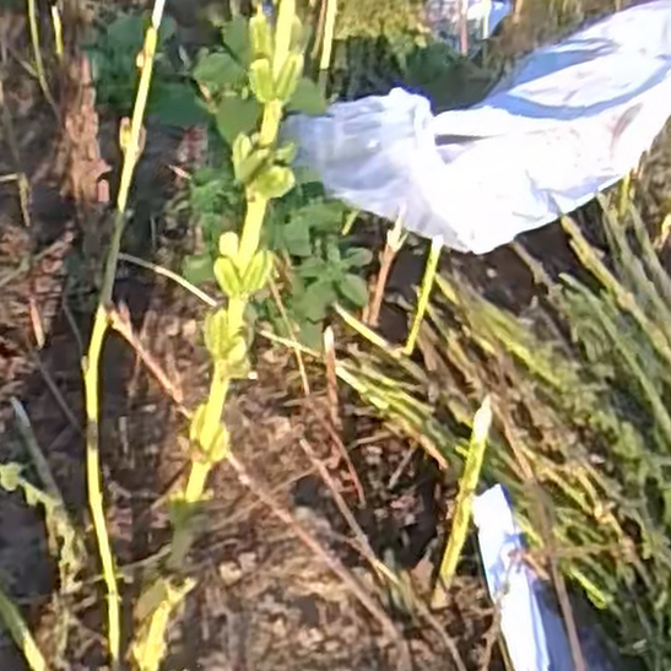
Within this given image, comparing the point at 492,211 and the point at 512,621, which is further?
the point at 492,211

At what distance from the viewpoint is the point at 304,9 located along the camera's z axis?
2.29m

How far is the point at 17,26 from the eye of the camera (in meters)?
2.53

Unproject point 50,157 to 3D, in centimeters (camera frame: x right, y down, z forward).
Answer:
(-65.0, -40.7, 219.0)

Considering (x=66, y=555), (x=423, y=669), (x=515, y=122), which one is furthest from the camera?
(x=515, y=122)

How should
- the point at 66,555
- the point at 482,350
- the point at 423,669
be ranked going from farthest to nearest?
1. the point at 482,350
2. the point at 423,669
3. the point at 66,555

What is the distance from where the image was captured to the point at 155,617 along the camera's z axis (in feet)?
2.24

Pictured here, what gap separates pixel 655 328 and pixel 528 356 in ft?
0.61

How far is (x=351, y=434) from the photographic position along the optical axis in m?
1.57

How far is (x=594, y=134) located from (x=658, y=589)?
0.85 m

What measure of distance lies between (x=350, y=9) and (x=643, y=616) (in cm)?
166.4

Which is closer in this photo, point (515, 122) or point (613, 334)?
point (613, 334)

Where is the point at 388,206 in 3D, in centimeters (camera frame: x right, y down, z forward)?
(8.5, -20.7, 153.9)

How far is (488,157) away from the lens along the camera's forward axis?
1705 mm

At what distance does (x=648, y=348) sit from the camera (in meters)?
1.39

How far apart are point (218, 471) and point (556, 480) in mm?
508

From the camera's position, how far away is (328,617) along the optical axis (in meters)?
1.34

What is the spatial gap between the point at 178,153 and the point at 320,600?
1.17 m

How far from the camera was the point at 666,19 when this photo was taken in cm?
178.6

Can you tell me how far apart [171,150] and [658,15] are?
1.07 meters

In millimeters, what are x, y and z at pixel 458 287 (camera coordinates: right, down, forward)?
(192, -75, 1500)

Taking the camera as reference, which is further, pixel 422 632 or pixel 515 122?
pixel 515 122

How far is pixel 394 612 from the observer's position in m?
1.34
